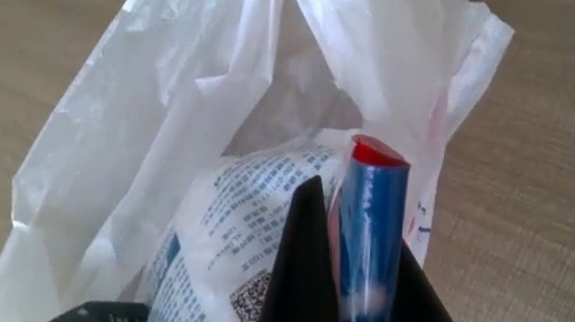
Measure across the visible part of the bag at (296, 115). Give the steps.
Physical span ~ 27.8 cm
Opposite edges: (13, 183), (495, 69)
Span in the image = sqrt((495 - 13)**2 + (183 - 69)**2) = 495 px
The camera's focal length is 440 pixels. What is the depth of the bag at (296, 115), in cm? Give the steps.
Depth = focal length * physical span / span in the image = 440 * 27.8 / 495 = 24.7 cm
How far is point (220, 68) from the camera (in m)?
0.250
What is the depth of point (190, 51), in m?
0.253
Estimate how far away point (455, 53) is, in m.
0.196
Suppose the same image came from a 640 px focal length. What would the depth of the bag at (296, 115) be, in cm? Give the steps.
Depth = focal length * physical span / span in the image = 640 * 27.8 / 495 = 35.9 cm
